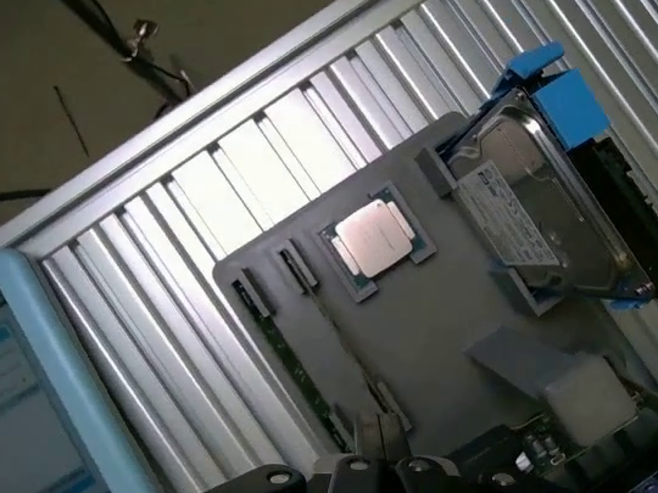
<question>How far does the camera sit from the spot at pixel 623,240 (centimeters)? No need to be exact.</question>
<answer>about 18 cm</answer>
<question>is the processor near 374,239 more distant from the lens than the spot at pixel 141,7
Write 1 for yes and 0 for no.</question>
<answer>0</answer>
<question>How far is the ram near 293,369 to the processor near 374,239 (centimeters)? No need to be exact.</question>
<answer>about 10 cm</answer>
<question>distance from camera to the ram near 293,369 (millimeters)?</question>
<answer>about 307 mm</answer>
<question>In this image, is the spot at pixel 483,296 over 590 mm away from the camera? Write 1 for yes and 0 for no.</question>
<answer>0</answer>
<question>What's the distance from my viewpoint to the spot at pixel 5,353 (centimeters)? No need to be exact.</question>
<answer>about 31 cm</answer>
